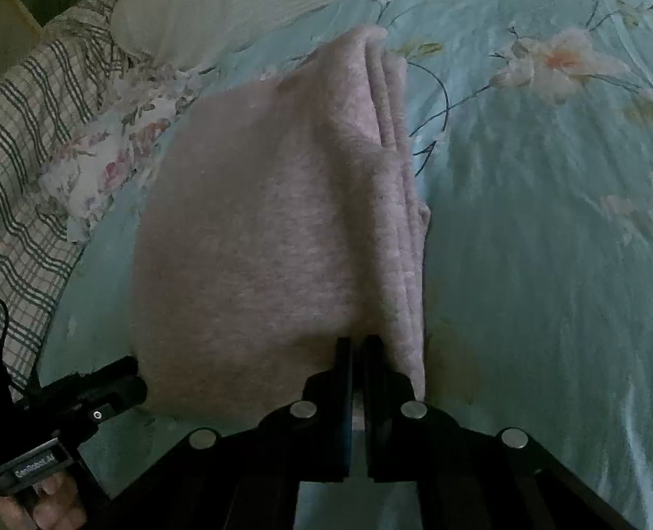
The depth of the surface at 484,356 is 0.099 metres.
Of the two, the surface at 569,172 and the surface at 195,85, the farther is the surface at 195,85.
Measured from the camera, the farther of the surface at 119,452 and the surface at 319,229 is the surface at 119,452.
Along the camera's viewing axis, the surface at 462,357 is 0.105 metres out.
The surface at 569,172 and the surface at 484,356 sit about 0.093 metres from each other.
